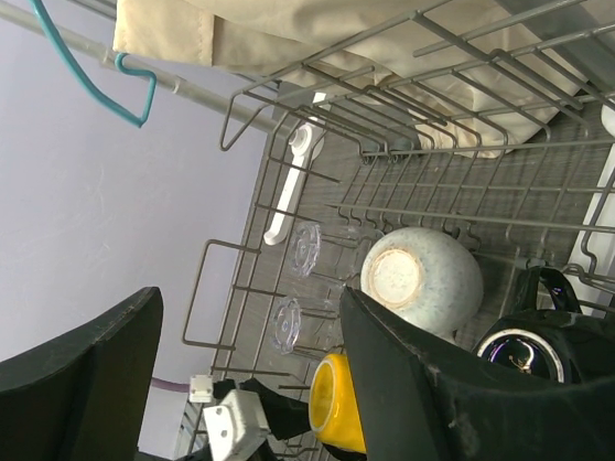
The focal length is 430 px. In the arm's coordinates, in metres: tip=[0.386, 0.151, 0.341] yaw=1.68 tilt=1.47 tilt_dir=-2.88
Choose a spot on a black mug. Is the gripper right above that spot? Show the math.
Black mug: at (562, 344)
Spot straight below the gripper: (518, 361)
Gap right in the picture ≈ 0.023 m
Gap up in the picture ≈ 0.004 m
Picture right, in the arm's axes = (cos(yaw), sin(yaw)) = (cos(1.68), sin(1.68)) = (-0.109, 0.994)
Picture up, in the arm's axes = (-sin(yaw), cos(yaw)) = (-0.994, -0.109)
Move = gap right × picture right + gap up × picture up = 0.023 × (-0.109, 0.994) + 0.004 × (-0.994, -0.109) = (-0.006, 0.022) m
New position = tip + move = (0.386, 0.151) + (-0.006, 0.022) = (0.380, 0.173) m
Length of the move = √((-0.006)² + 0.022²) = 0.023 m
Lined up (within 0.02 m)? 0.023 ≥ 0.02, so no
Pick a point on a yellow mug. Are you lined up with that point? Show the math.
Yellow mug: at (334, 418)
Spot straight below the gripper: (518, 361)
Gap right in the picture ≈ -0.184 m
Gap up in the picture ≈ -0.005 m
Picture right, in the arm's axes = (cos(yaw), sin(yaw)) = (cos(1.68), sin(1.68)) = (-0.109, 0.994)
Picture up, in the arm's axes = (-sin(yaw), cos(yaw)) = (-0.994, -0.109)
Move = gap right × picture right + gap up × picture up = -0.184 × (-0.109, 0.994) + (-0.005) × (-0.994, -0.109) = (0.025, -0.182) m
New position = tip + move = (0.386, 0.151) + (0.025, -0.182) = (0.411, -0.031) m
Length of the move = √(0.025² + (-0.182)²) = 0.184 m
Lined up (within 0.02 m)? 0.184 ≥ 0.02, so no
